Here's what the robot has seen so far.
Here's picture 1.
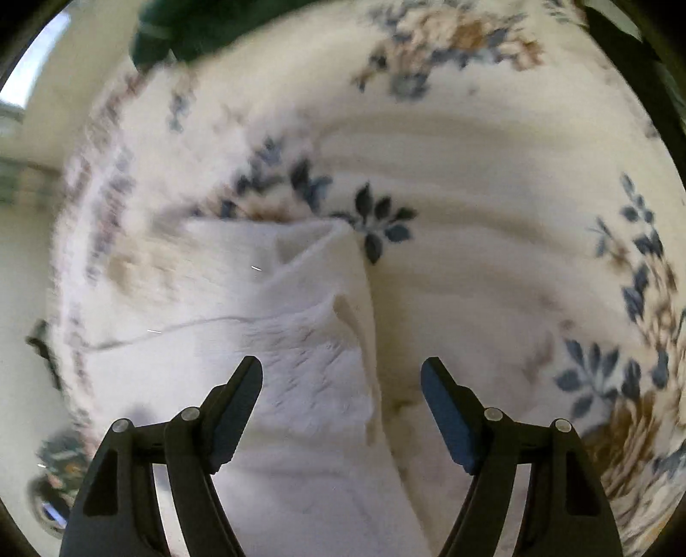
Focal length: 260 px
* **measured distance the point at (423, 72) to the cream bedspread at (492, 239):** 13 cm
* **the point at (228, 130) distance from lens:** 17 cm
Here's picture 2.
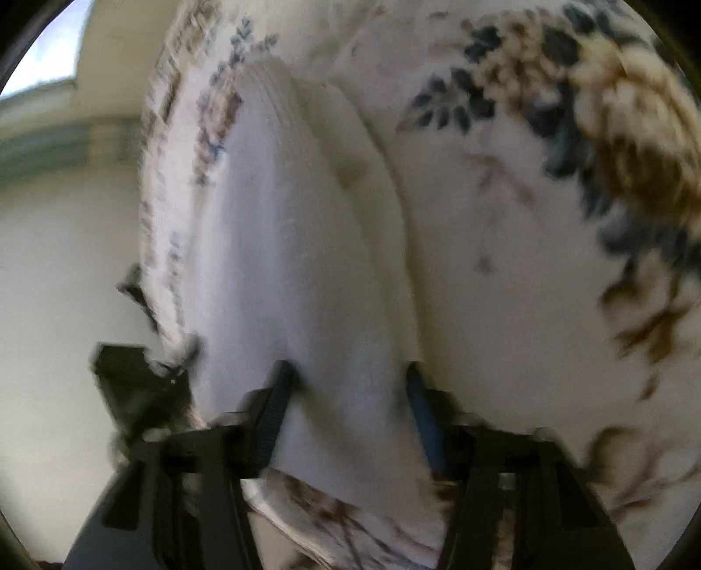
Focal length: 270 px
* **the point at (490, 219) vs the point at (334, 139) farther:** the point at (334, 139)
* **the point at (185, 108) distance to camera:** 26 cm
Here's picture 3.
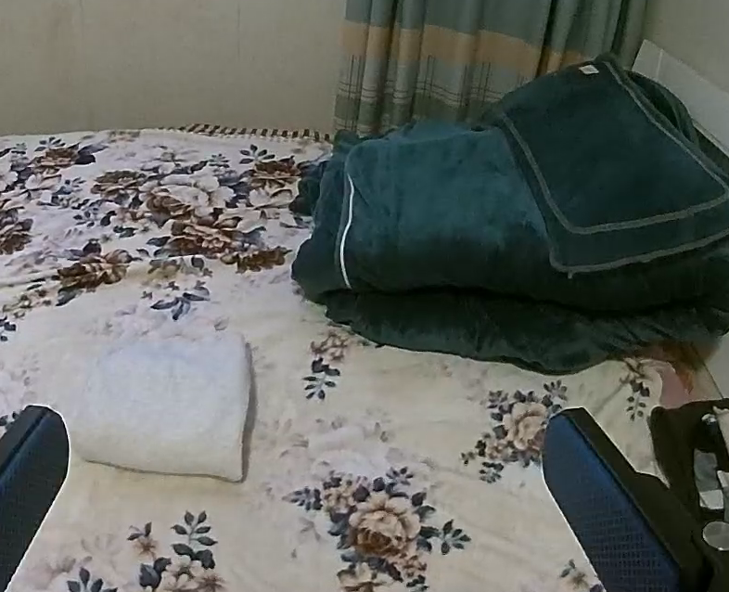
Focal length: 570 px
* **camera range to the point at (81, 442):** 74 cm
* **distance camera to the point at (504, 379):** 97 cm
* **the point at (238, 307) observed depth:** 102 cm
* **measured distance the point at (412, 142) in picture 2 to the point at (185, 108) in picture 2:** 36 cm
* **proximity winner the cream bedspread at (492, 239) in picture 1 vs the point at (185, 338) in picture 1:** the cream bedspread at (492, 239) in picture 1
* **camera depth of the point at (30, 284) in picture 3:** 97 cm
